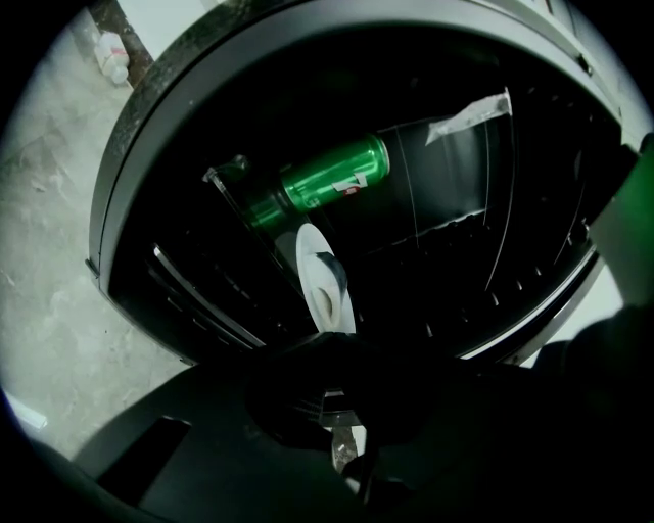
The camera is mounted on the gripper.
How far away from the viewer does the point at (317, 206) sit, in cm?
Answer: 16.4 centimetres
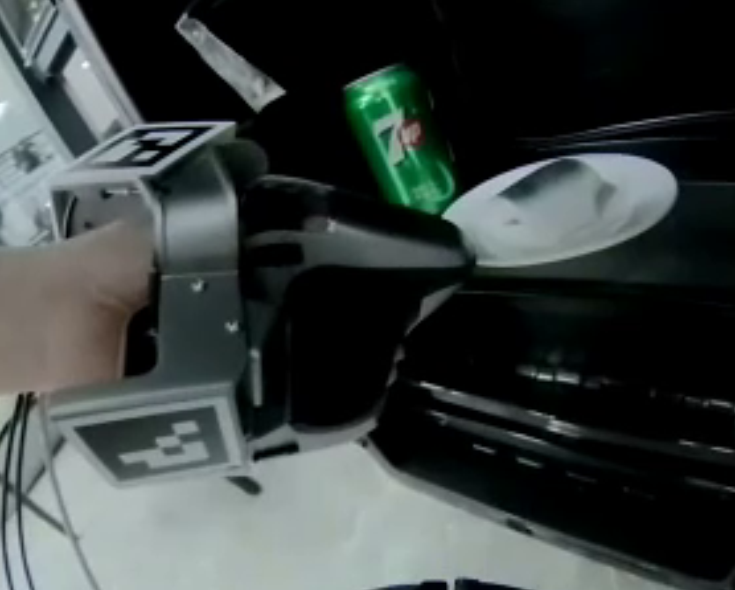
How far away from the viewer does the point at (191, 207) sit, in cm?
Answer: 13.4 centimetres
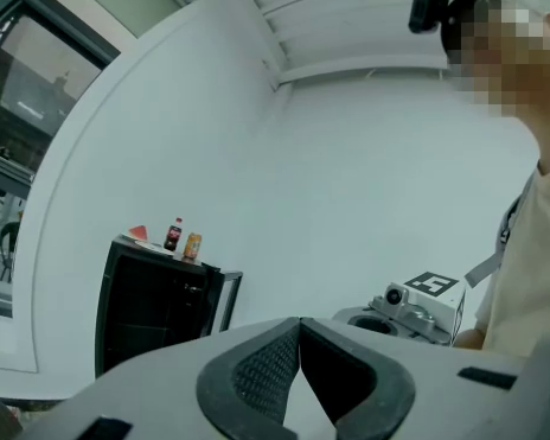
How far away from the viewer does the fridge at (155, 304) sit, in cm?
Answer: 72.1 centimetres
